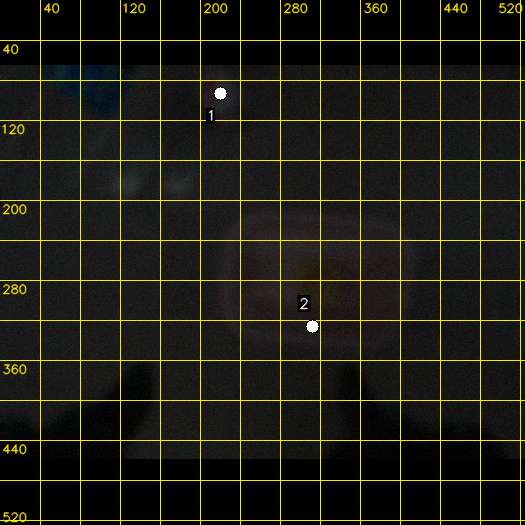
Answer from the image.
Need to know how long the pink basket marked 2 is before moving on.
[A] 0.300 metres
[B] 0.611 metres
[A] 0.300 metres
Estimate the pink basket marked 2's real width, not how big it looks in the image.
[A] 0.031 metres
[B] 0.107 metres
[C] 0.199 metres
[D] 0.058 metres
[C] 0.199 metres
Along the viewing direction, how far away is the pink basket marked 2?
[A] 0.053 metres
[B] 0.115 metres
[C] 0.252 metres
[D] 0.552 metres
[D] 0.552 metres
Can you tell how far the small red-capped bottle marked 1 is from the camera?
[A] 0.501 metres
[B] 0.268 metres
[A] 0.501 metres
